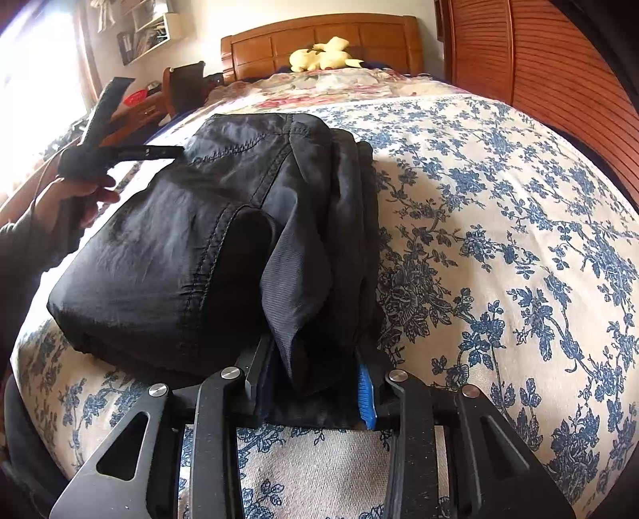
> Depth reading at the chair at (188, 88)? I need it in centimetres. Roughly is fine.
Approx. 107 centimeters.
> Please report the distance between the lens and the surface at (403, 394). I need it in centimetres. Roughly is fine.
Approx. 7 centimeters.
> I want to know how far the surface at (293, 270) is from the camera. I need it in centimetres. Roughly is fine.
Approx. 10 centimeters.
> How much distance separates the camera from the surface at (476, 218)? I need it in centimetres. Roughly is fine.
Approx. 20 centimeters.
> Quick one: the surface at (108, 256) nearer the lens than the surface at (378, 367)?
No.
> Depth-wise, which is further back, the surface at (369, 357) or the surface at (288, 123)?
The surface at (288, 123).
